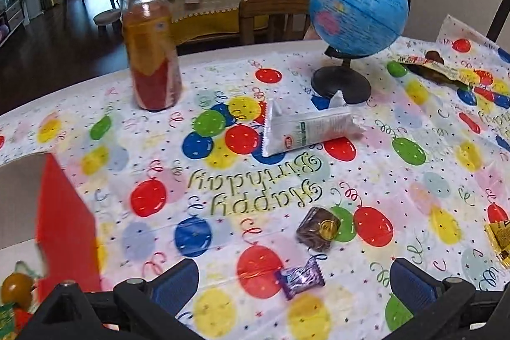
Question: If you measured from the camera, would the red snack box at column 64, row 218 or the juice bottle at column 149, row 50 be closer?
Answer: The red snack box, it seems.

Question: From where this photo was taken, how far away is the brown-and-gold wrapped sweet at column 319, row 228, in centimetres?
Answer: 28.5 centimetres from the camera.

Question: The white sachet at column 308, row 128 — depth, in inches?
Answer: It's 14.1 inches away.

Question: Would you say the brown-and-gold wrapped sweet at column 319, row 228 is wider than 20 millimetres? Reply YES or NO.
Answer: YES.

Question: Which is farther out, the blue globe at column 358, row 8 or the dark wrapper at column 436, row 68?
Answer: The dark wrapper, by depth.

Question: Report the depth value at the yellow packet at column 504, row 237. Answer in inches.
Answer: The camera is 12.0 inches from the yellow packet at column 504, row 237.

